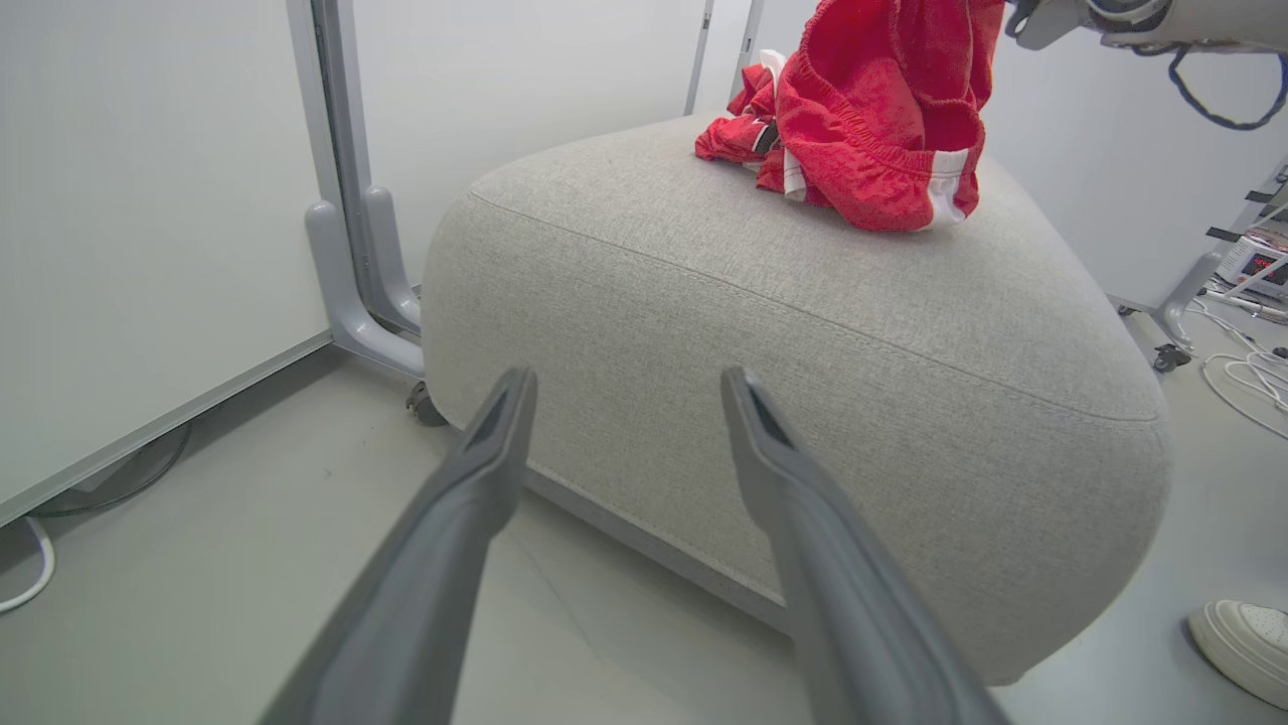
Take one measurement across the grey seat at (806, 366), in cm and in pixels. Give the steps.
Actual size ≈ 51.7 cm
Opposite edges: (429, 252), (1169, 476)
Apparent size = √((1169 - 429)² + (476 - 252)²) = 773 px
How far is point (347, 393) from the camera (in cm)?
64.8
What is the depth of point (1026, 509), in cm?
26.0
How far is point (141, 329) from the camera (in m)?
0.431
